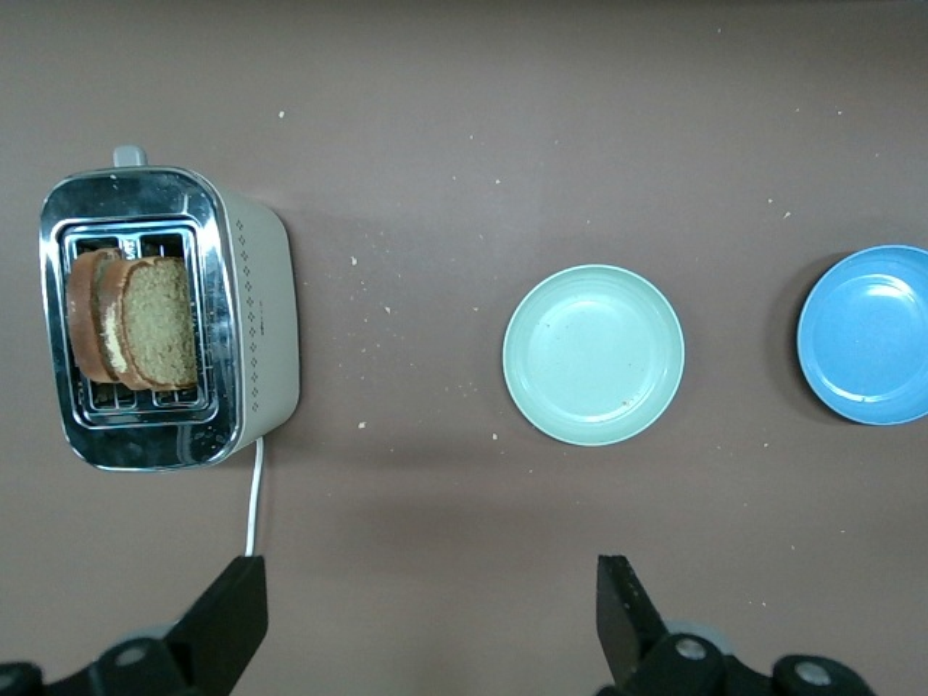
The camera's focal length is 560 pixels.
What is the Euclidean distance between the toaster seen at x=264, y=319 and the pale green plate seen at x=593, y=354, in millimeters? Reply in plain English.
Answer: They're about 347 millimeters apart.
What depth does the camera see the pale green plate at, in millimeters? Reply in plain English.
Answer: That's 628 millimeters.
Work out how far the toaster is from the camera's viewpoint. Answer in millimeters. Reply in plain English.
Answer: About 518 millimeters.
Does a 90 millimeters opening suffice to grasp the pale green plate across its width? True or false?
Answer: false
